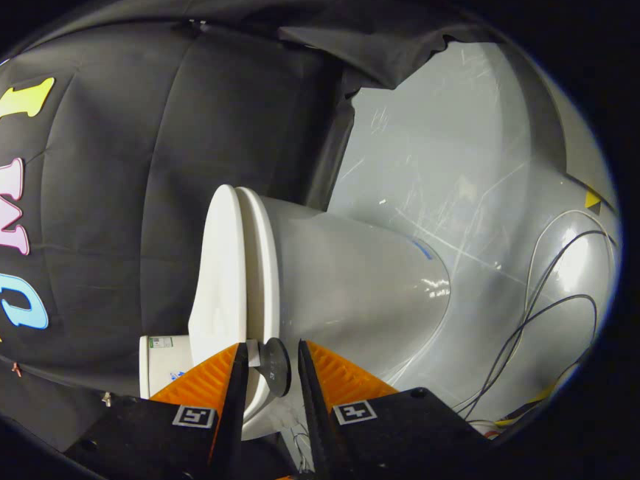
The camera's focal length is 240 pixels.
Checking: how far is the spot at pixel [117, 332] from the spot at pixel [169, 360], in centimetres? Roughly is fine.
50 centimetres
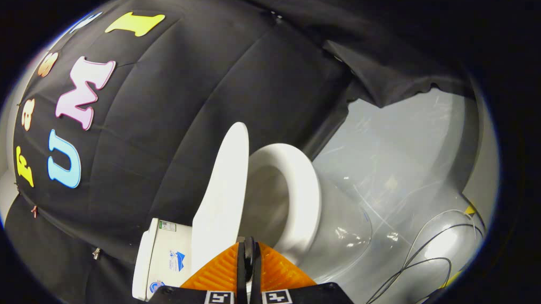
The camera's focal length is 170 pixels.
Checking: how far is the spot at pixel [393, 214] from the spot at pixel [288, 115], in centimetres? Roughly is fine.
62 centimetres
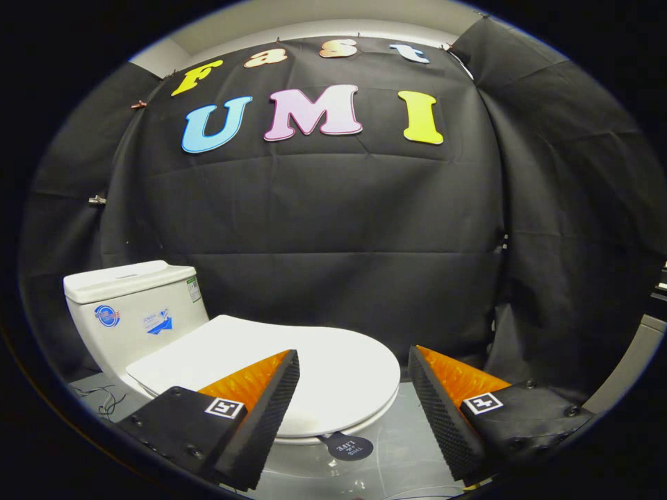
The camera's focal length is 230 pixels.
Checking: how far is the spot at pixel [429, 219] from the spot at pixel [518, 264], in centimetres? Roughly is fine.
42 centimetres
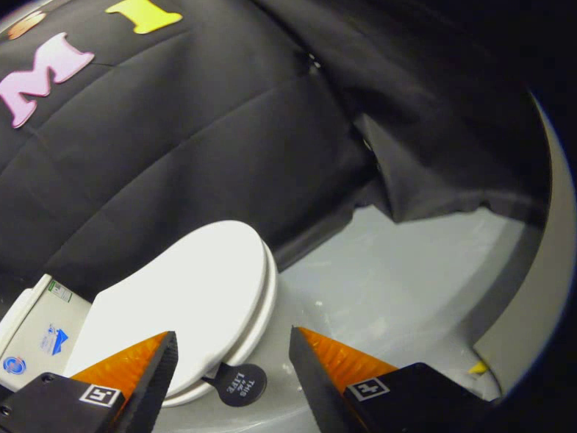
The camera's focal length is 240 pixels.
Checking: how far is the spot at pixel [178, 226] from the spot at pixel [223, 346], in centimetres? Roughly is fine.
61 centimetres
